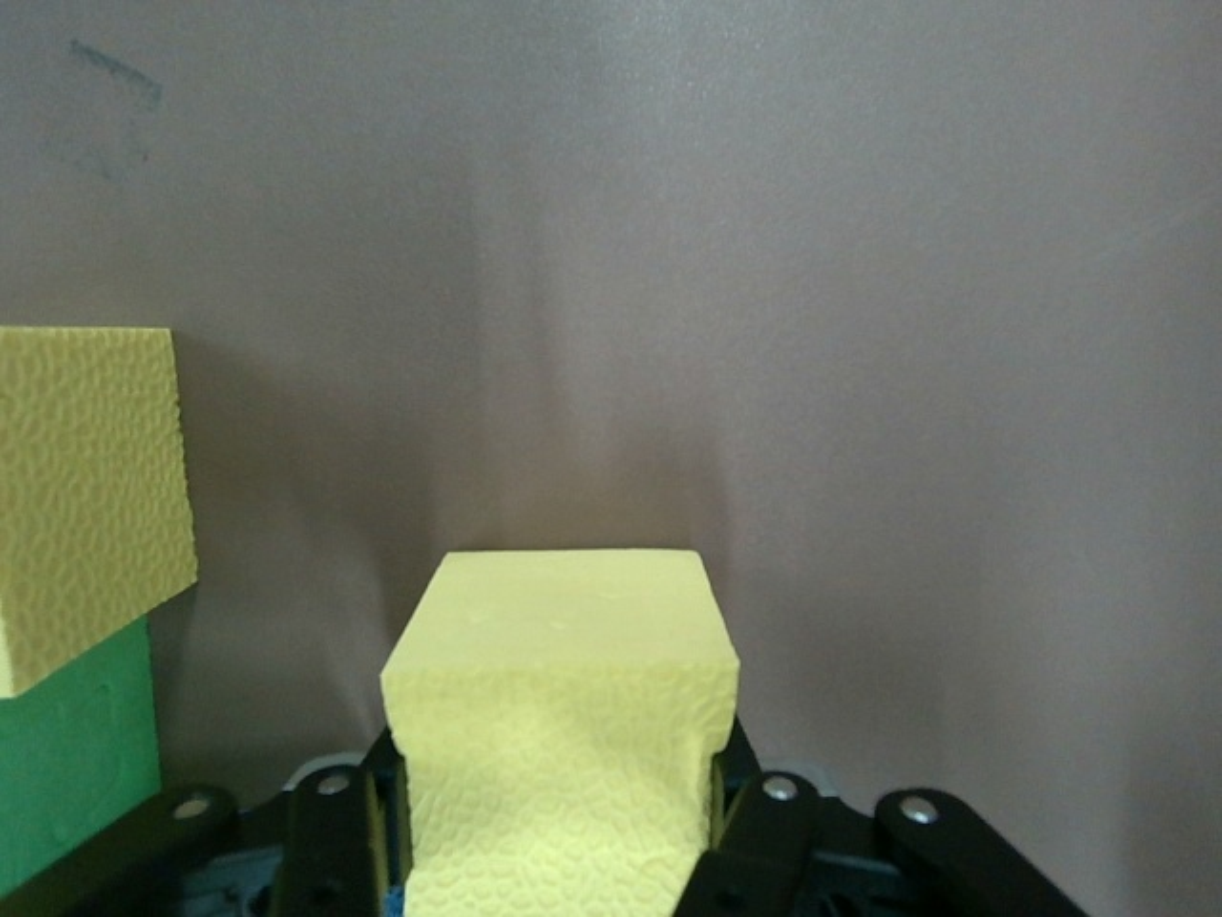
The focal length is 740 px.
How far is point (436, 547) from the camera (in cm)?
17.9
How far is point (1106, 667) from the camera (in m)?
0.194
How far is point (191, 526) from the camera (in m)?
0.175
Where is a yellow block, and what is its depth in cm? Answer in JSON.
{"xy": [562, 682], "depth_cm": 11.9}
